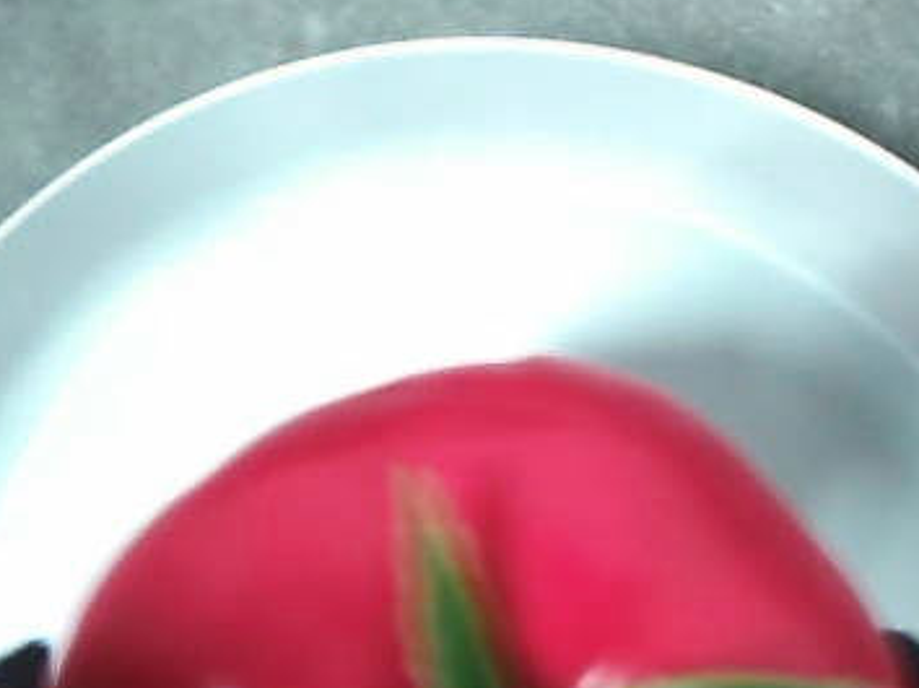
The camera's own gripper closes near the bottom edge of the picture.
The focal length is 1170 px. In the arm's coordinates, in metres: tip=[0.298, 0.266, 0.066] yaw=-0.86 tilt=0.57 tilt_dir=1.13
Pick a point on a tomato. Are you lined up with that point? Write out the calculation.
Tomato: pixel (471, 629)
Where the gripper would land: (474, 672)
Offset right in the picture ≈ 0.008 m
Offset up in the picture ≈ 0.006 m
Picture right, in the arm's axes = (cos(yaw), sin(yaw)) = (cos(-0.86), sin(-0.86)) = (0.652, -0.758)
Picture up, in the arm's axes = (-sin(yaw), cos(yaw)) = (0.758, 0.652)
Move = offset right × picture right + offset up × picture up = 0.008 × (0.652, -0.758) + 0.006 × (0.758, 0.652) = (0.010, -0.002) m
Target = tip + move = (0.298, 0.266) + (0.010, -0.002) = (0.308, 0.264) m
Length of the move = √(0.010² + (-0.002)²) = 0.010 m
Lined up (within 0.02 m)? 0.010 < 0.02, so yes
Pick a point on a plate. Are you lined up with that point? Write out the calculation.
Plate: pixel (395, 185)
Where the gripper would land: (474, 672)
Offset right in the picture ≈ -0.019 m
Offset up in the picture ≈ 0.062 m
Picture right, in the arm's axes = (cos(yaw), sin(yaw)) = (cos(-0.86), sin(-0.86)) = (0.652, -0.758)
Picture up, in the arm's axes = (-sin(yaw), cos(yaw)) = (0.758, 0.652)
Move = offset right × picture right + offset up × picture up = -0.019 × (0.652, -0.758) + 0.062 × (0.758, 0.652) = (0.035, 0.055) m
Target = tip + move = (0.298, 0.266) + (0.035, 0.055) = (0.333, 0.321) m
Length of the move = √(0.035² + 0.055²) = 0.065 m
Lined up (within 0.02 m)? 0.065 ≥ 0.02, so no
